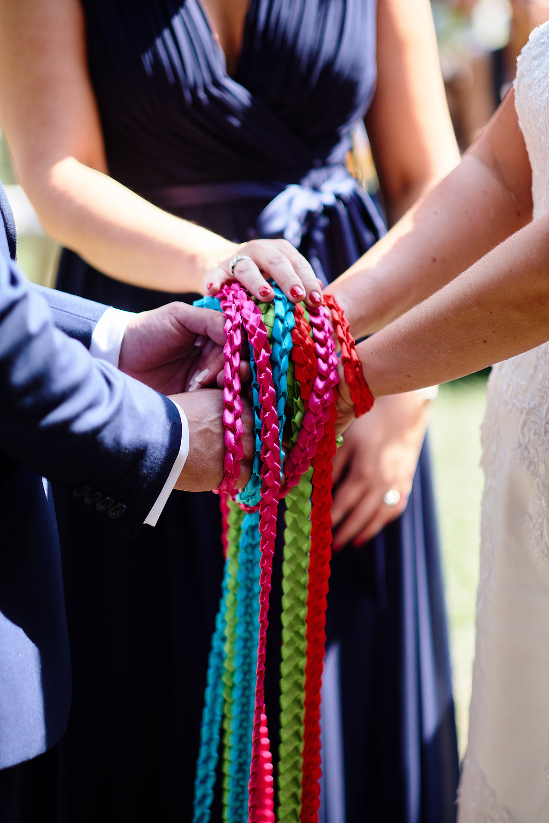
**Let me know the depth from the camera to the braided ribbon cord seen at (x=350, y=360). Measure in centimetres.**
I'd say 97.4 centimetres.

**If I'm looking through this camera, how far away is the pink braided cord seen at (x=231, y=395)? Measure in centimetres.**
It's 92.7 centimetres away.

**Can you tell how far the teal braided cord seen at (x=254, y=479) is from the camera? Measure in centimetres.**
Close to 94.7 centimetres.

